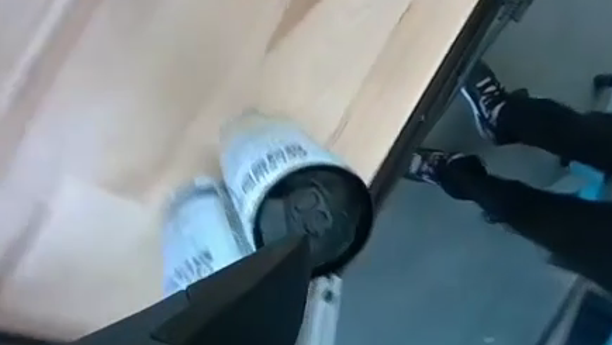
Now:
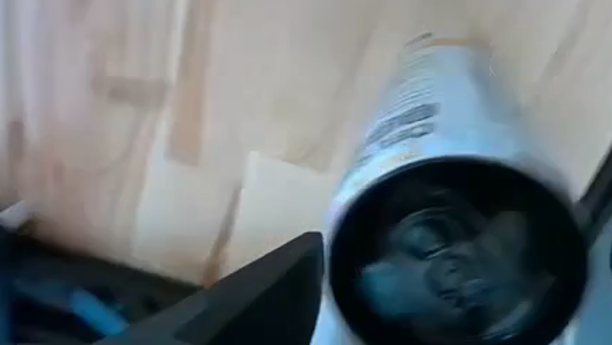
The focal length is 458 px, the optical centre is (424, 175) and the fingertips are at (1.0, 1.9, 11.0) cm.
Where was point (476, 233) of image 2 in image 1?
[326, 199]
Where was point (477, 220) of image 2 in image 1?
[326, 193]
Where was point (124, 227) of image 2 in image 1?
out of view
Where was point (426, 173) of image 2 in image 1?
[306, 171]
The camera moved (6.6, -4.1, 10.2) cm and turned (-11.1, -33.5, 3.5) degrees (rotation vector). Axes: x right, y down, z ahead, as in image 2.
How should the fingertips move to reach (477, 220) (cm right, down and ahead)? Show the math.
Same point in image 1: (326, 193)
Lens distortion: small
Corrected for the turn = (326, 193) rotated by (11.1, 33.5, -3.5) degrees = (603, 97)
Disparity in x = 603 - 477 = 126 px
Pixels from centre = 603 - 424 = 179 px
Depth = (focal length · move right - pixels from centre · move ahead) / disparity = (458 · 6.6 - 179 · 10.2) / 126 = (3022.8 - 1825.8) / 126 = 1197 / 126 = 9.5 cm
Right of the camera = (x - centre x) · depth / focal length = (477 - 424) · 9.5 / 458 = 1.1 cm
Down from the camera = (y - centre y) · depth / focal length = (220 - 175) · 9.5 / 458 = 0.9 cm
From the fingertips = (right, down, depth) - fingertips = (1.1, 0.9, 9.5) - (1.0, 1.9, 11.0) = (0.1, -1.0, -1.5) cm
If I closed now, would that point be between the fingertips? maybe
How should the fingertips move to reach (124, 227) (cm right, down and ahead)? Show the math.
Same point in image 1: out of view, so can't triangulate
Estimated depth ≈ 27.5 cm
Right of the camera ≈ -18.3 cm
Down from the camera ≈ 3.2 cm
From the fingertips = (right, down, depth) - fingertips = (-18.3, 3.2, 27.5) - (1.0, 1.9, 11.0) = (-19.3, 1.3, 16.5) cm
If I closed now, would that point be between the fingertips? no
